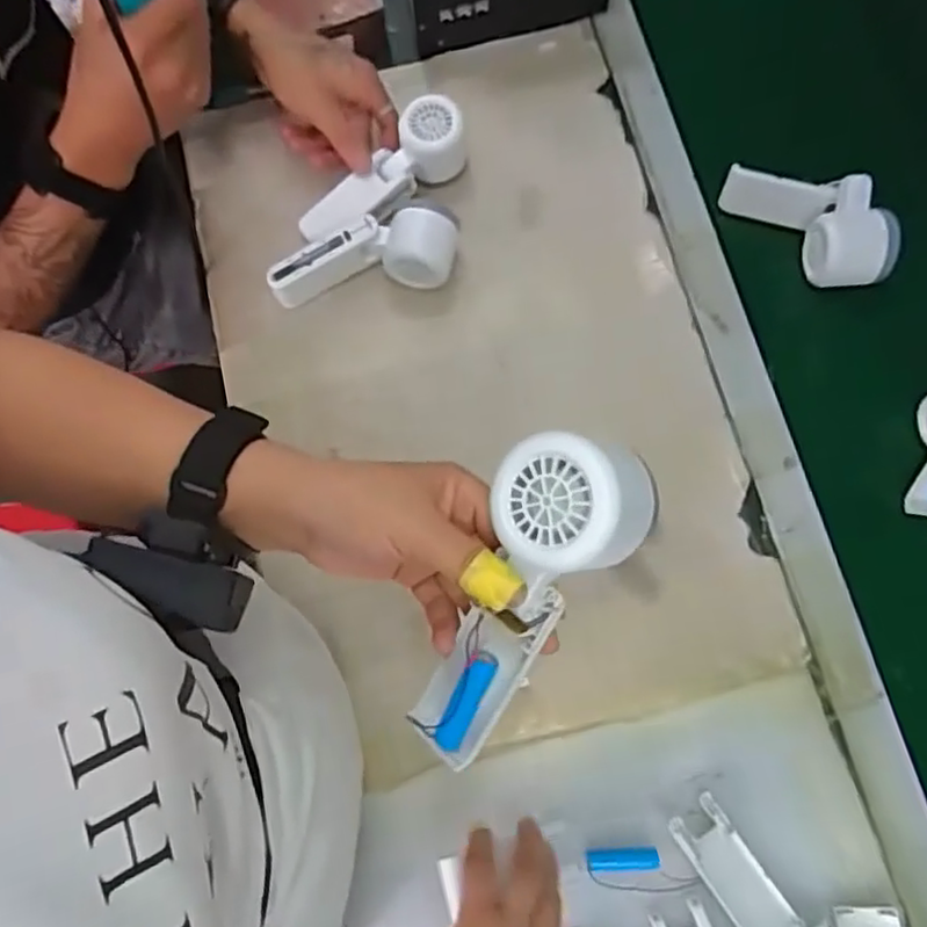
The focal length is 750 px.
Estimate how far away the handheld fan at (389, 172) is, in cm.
66.2
